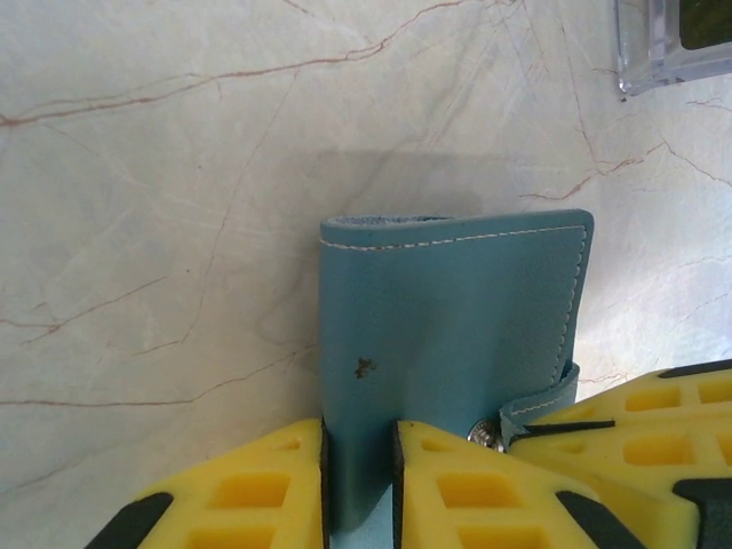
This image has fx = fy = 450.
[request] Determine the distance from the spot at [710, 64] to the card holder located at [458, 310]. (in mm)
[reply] 98
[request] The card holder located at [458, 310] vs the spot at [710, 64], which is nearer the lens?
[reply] card holder located at [458, 310]
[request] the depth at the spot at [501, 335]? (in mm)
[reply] 97
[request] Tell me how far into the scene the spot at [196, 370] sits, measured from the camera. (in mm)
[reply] 81
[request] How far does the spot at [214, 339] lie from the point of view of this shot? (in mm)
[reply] 81
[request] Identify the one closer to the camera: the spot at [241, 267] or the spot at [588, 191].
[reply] spot at [241, 267]
